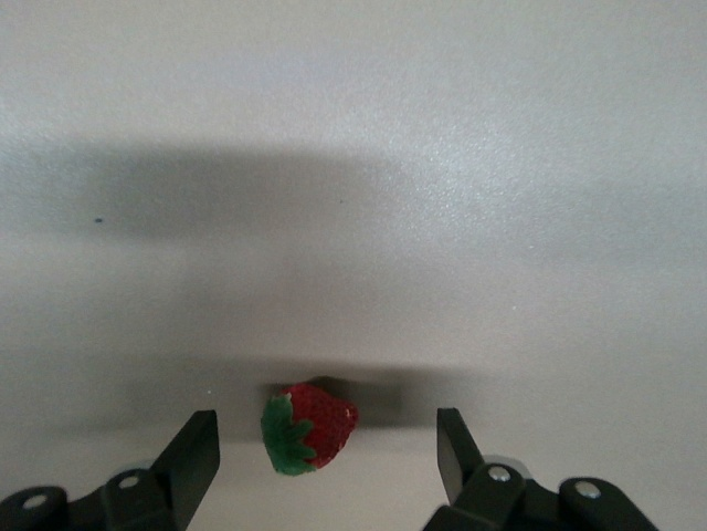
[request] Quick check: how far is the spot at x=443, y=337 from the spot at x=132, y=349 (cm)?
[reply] 12.2 cm
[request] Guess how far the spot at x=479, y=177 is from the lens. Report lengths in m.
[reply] 0.158 m
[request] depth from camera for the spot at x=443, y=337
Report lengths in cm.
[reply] 17.1 cm
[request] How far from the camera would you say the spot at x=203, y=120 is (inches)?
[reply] 5.9 in
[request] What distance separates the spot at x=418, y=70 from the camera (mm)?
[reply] 149 mm
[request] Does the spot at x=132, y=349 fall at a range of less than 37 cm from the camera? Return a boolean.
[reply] True
